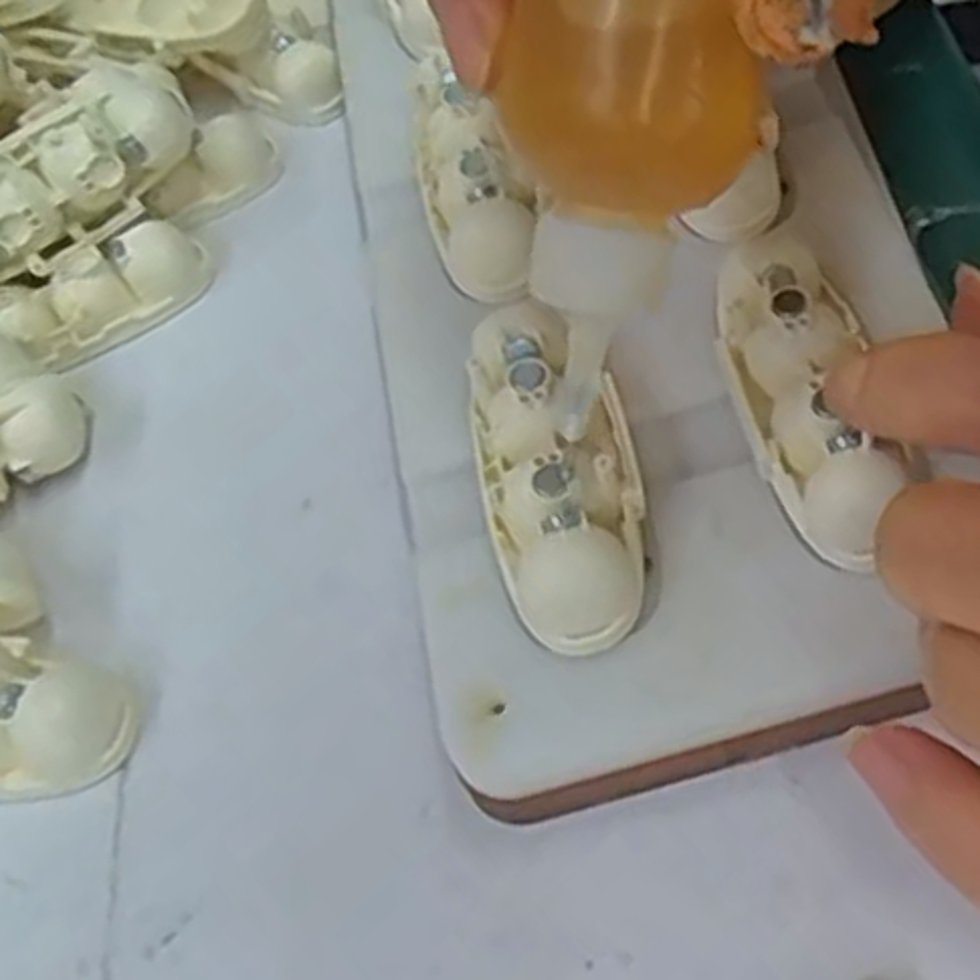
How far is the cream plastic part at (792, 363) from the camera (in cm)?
21.2
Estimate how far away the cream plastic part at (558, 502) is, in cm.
21.1
